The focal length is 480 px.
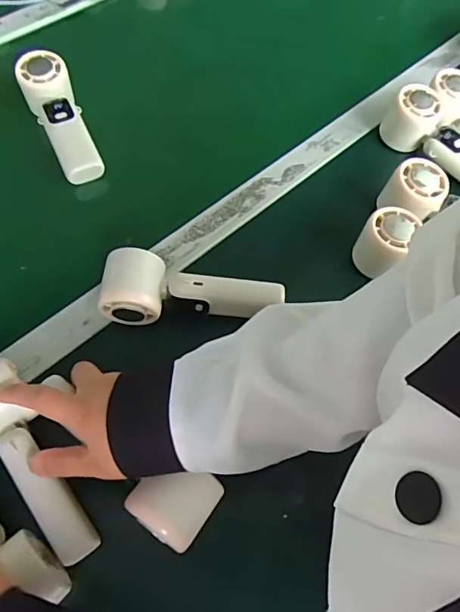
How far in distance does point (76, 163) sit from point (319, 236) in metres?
0.280

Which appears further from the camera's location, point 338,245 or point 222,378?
point 338,245

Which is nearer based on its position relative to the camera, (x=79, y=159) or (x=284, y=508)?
(x=284, y=508)

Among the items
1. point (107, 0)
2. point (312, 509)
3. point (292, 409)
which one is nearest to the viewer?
point (292, 409)

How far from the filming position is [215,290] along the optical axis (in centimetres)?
43.1

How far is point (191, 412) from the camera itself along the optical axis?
309 millimetres

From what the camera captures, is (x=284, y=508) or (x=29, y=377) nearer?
(x=284, y=508)

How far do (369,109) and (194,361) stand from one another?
44.9 cm

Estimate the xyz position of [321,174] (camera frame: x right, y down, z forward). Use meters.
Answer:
(0.107, -0.154, 0.559)

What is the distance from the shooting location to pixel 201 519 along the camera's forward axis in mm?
349

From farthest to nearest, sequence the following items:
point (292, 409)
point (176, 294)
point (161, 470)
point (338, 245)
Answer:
point (338, 245), point (176, 294), point (161, 470), point (292, 409)

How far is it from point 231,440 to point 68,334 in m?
0.220

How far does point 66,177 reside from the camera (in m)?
0.535

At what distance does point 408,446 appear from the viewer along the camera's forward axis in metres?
0.193

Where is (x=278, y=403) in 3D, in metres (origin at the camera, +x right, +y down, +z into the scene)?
(0.030, 0.060, 0.296)

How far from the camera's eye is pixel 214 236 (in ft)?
1.681

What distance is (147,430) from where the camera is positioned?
0.344m

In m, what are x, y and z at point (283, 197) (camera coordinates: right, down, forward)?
(0.060, -0.122, 0.541)

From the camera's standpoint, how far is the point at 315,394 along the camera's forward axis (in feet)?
0.969

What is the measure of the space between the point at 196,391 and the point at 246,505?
0.134 meters

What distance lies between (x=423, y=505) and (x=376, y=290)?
0.165m

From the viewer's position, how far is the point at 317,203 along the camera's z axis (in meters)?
0.542

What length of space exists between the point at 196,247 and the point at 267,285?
102mm
